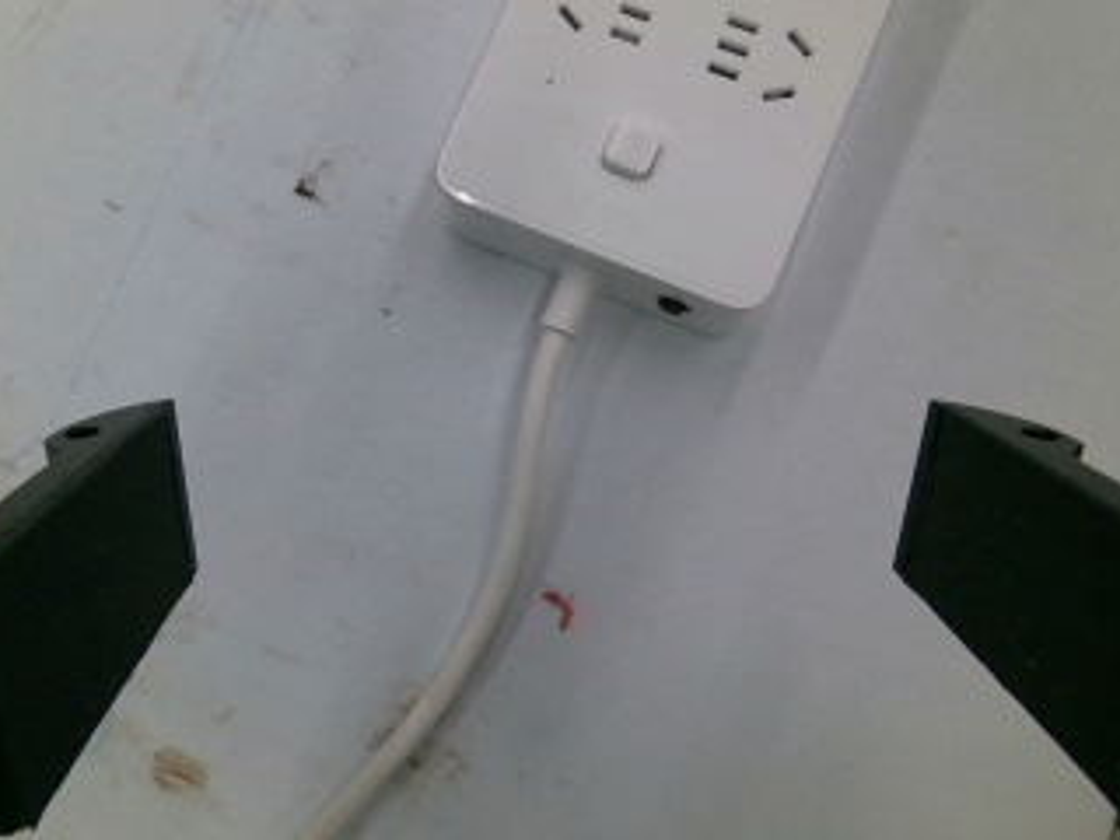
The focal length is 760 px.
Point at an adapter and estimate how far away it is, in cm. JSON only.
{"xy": [631, 159], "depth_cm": 18.1}
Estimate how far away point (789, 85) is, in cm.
18.2
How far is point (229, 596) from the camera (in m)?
0.208
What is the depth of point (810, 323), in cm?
20.4
